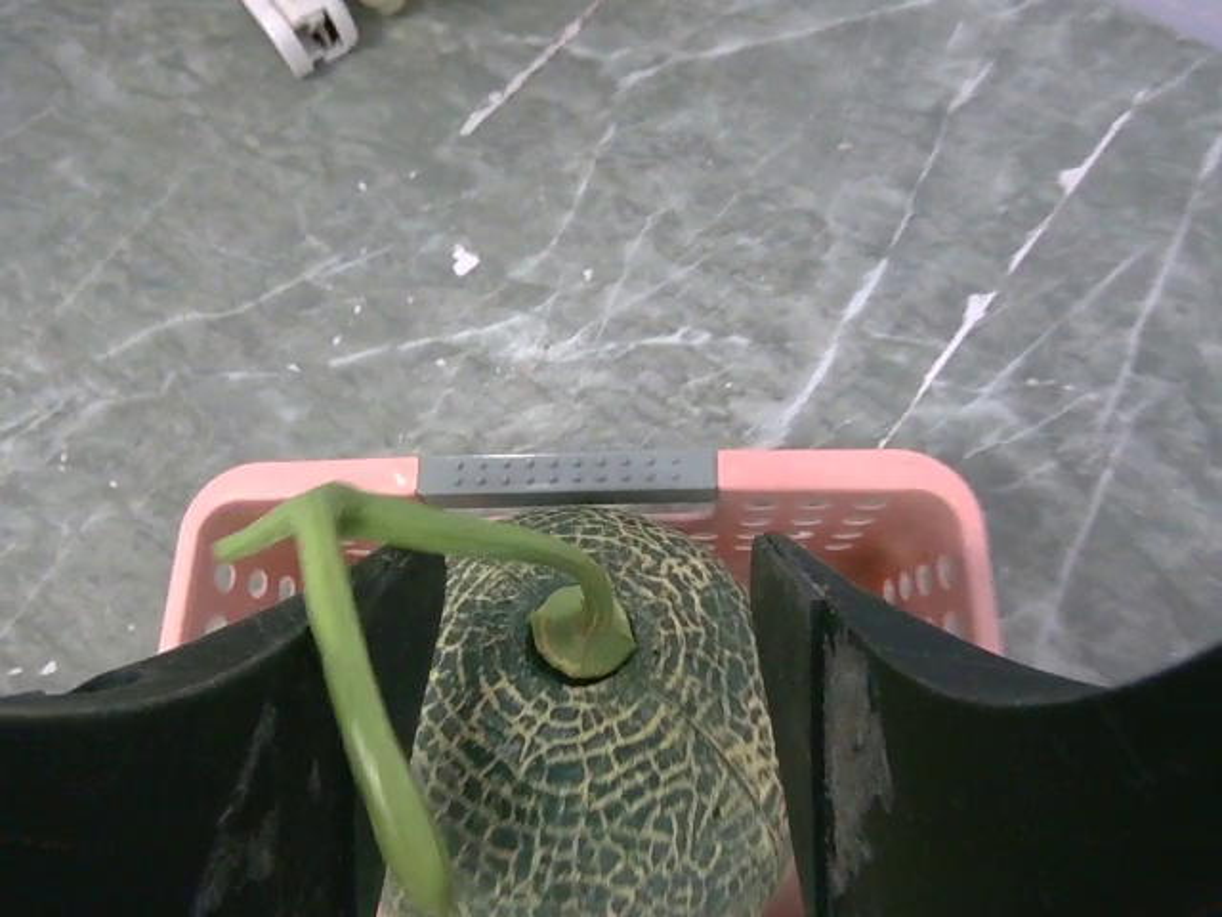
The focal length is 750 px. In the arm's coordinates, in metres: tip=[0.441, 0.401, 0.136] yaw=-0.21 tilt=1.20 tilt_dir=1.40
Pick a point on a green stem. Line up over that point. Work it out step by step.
Green stem: pixel (583, 631)
Going straight down, the gripper lands at: (621, 558)
Gap right in the image: about -0.004 m
Gap up in the image: about -0.018 m
Image right, in the arm's axes = (cos(yaw), sin(yaw)) = (cos(-0.21), sin(-0.21)) = (0.978, -0.208)
Image up, in the arm's axes = (-sin(yaw), cos(yaw)) = (0.208, 0.978)
Move = gap right * image right + gap up * image up = -0.004 * (0.978, -0.208) + (-0.018) * (0.208, 0.978) = (-0.008, -0.017) m
Target = tip + move = (0.441, 0.401) + (-0.008, -0.017) = (0.433, 0.384) m
Distance to move = sqrt((-0.008)^2 + (-0.017)^2) = 0.019 m
Lined up to begin with (within 0.02 m)? 0.019 < 0.02, so yes
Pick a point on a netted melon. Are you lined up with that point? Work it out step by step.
Netted melon: pixel (621, 793)
Going straight down, the gripper lands at: (621, 558)
Gap right in the image: about 0.003 m
Gap up in the image: about -0.047 m
Image right, in the arm's axes = (cos(yaw), sin(yaw)) = (cos(-0.21), sin(-0.21)) = (0.978, -0.208)
Image up, in the arm's axes = (-sin(yaw), cos(yaw)) = (0.208, 0.978)
Move = gap right * image right + gap up * image up = 0.003 * (0.978, -0.208) + (-0.047) * (0.208, 0.978) = (-0.007, -0.047) m
Target = tip + move = (0.441, 0.401) + (-0.007, -0.047) = (0.434, 0.354) m
Distance to move = sqrt((-0.007)^2 + (-0.047)^2) = 0.048 m
Lined up (within 0.02 m)? 0.048 >= 0.02, so no
